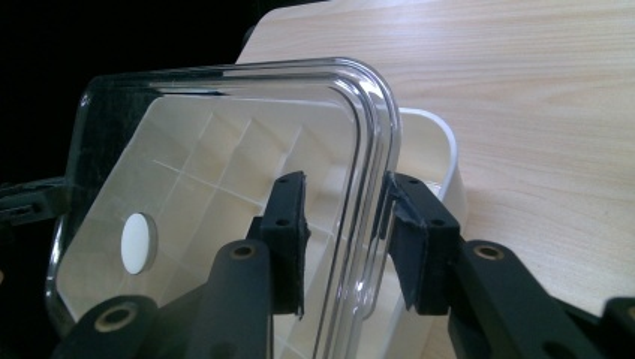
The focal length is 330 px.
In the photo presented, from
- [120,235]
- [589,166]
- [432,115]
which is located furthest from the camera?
[120,235]

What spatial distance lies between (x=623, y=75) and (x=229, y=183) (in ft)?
0.86

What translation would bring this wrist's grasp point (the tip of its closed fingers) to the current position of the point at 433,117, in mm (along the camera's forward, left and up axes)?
(36, -44, 34)

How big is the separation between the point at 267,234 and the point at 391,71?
0.23 metres

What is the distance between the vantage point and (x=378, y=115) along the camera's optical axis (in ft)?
0.40

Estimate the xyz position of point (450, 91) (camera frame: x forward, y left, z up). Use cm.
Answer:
(23.6, -9.7, 6.3)

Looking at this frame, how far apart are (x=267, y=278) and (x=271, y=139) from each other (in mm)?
226

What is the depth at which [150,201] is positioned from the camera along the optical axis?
0.31 metres

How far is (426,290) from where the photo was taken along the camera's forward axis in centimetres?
7.6

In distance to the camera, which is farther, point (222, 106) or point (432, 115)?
point (222, 106)

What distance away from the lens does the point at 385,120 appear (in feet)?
0.40

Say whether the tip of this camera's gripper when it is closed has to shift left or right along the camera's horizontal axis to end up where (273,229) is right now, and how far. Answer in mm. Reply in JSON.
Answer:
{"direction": "left", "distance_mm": 19}

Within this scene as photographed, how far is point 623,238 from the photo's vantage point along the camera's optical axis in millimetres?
156

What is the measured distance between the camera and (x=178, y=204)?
0.943ft

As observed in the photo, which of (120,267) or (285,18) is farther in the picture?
(285,18)

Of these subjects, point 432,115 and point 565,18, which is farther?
point 565,18

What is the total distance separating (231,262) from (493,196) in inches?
6.98

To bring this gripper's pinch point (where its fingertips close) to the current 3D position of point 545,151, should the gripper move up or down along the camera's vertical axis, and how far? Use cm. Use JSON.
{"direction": "up", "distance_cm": 2.2}

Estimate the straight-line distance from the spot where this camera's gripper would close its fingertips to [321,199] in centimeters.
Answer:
14.1

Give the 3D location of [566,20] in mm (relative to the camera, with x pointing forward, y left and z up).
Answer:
(211, -163, 103)

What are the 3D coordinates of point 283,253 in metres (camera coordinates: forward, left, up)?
(0.075, 0.008, -0.017)

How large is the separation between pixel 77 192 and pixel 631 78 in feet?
1.36

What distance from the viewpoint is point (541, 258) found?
0.17 meters

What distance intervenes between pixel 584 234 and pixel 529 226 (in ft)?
0.08

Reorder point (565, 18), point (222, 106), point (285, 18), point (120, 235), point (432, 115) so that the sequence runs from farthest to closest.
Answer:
point (285, 18), point (120, 235), point (222, 106), point (565, 18), point (432, 115)

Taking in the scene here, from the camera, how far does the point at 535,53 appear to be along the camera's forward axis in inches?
8.40

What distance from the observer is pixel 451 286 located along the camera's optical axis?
7.3 centimetres
